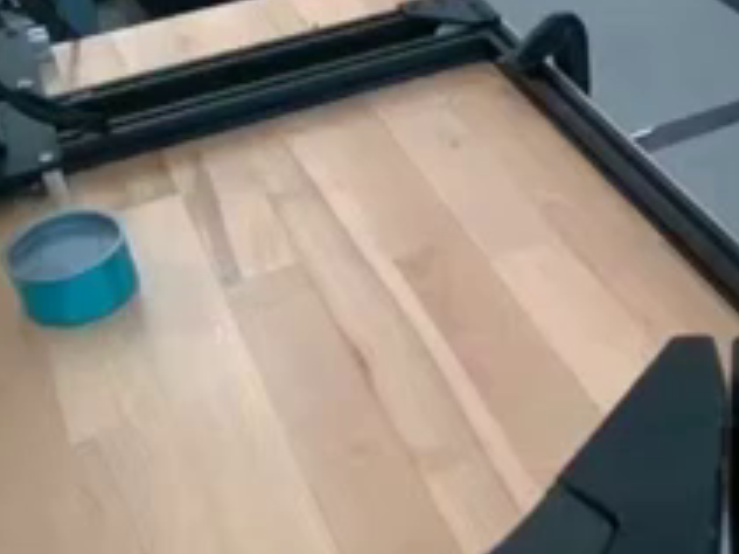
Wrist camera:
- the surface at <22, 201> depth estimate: 772 mm
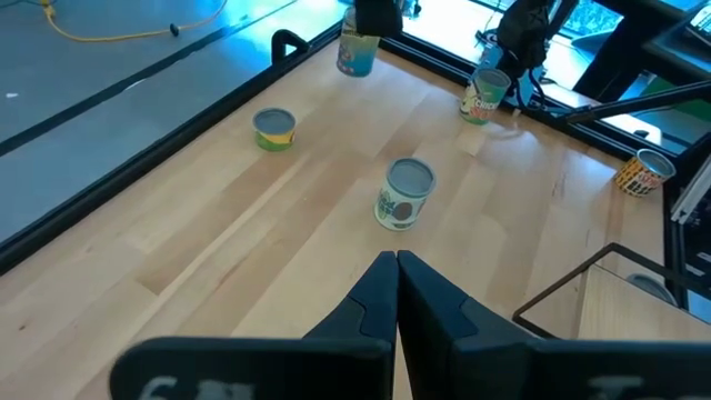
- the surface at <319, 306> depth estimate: 425 mm
